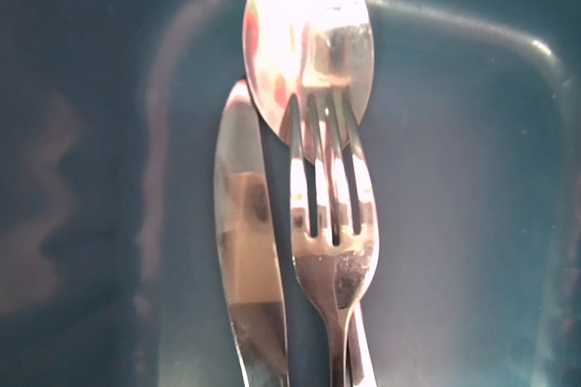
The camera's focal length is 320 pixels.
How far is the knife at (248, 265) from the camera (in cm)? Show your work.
Physical size ≈ 1.7 cm
Opposite edges: (221, 269), (277, 261)
Size in pixels = √((277 − 221)² + (269 − 261)²) = 57 px
Distance = focal length × physical size ÷ size in pixels = 320 × 1.7 ÷ 57 = 9.5 cm
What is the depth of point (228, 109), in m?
0.090
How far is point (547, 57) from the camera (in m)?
0.099
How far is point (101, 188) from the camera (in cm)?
7.6
